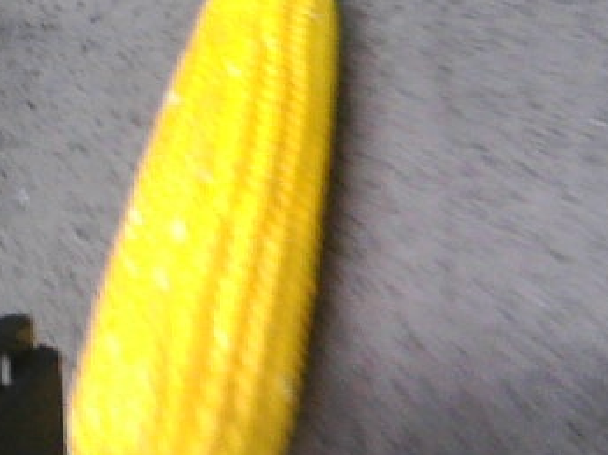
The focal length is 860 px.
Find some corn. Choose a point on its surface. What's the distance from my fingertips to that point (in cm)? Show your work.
Where the fingertips would meet: pixel (341, 371), depth ≈ 11.7 cm
Corn: pixel (187, 390), depth ≈ 19.0 cm
Ahead = object depth - fingertip depth = 19.0 - 11.7 = 7.3 cm
Right of the fingertips ≈ -3.2 cm
Down from the fingertips ≈ 2.4 cm
Distance = sqrt(ahead^2 + right^2 + down^2) = sqrt(7.3^2 + (-3.2)^2 + 2.4^2) = 8.3 cm
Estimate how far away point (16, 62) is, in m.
0.30
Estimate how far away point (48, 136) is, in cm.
28.4
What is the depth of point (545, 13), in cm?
28.6
